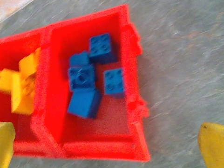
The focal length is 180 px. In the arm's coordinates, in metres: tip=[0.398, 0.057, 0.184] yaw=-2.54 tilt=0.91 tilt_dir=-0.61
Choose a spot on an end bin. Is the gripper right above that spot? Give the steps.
End bin: at (95, 151)
Spot straight below the gripper: (158, 133)
Error right in the picture ≈ -0.070 m
Error up in the picture ≈ -0.020 m
Picture right, in the arm's axes = (cos(yaw), sin(yaw)) = (cos(-2.54), sin(-2.54)) = (-0.824, -0.566)
Picture up, in the arm's axes = (-sin(yaw), cos(yaw)) = (0.566, -0.824)
Move = error right × picture right + error up × picture up = -0.070 × (-0.824, -0.566) + (-0.020) × (0.566, -0.824) = (0.046, 0.056) m
Goal = tip + move = (0.398, 0.057) + (0.046, 0.056) = (0.444, 0.113) m
Length of the move = √(0.046² + 0.056²) = 0.072 m
Lined up (within 0.02 m)? 0.072 ≥ 0.02, so no
